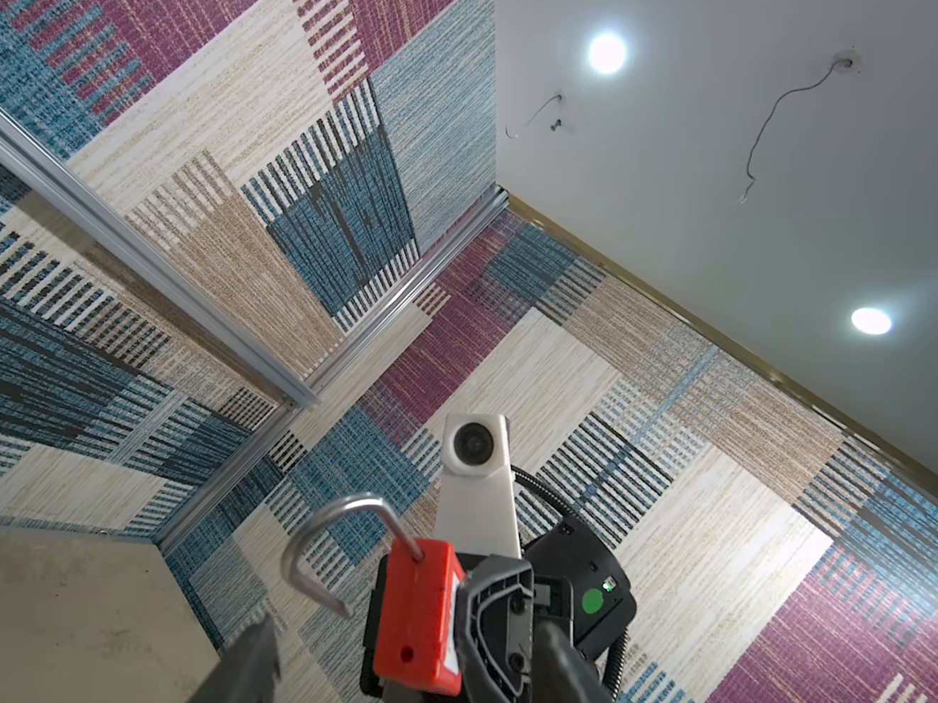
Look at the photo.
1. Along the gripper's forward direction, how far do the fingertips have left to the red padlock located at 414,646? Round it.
3 cm
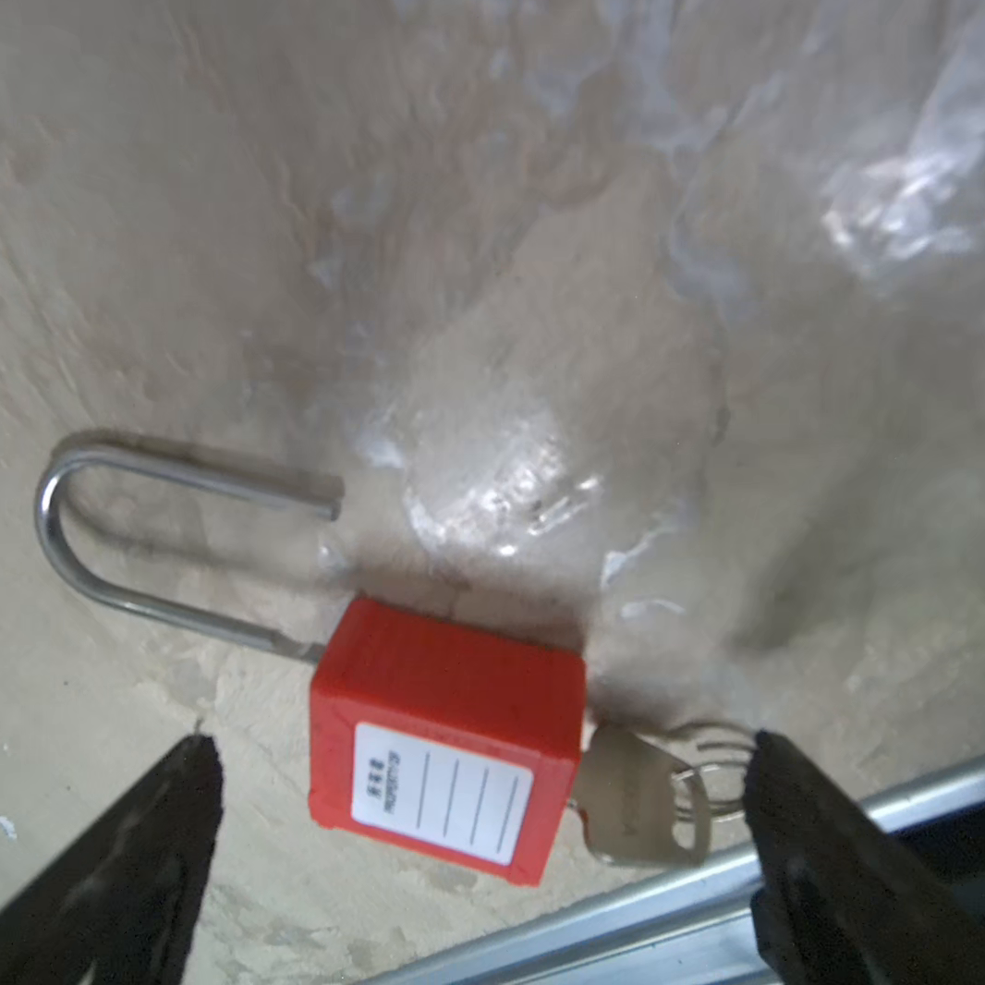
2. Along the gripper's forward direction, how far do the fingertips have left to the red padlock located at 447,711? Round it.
1 cm
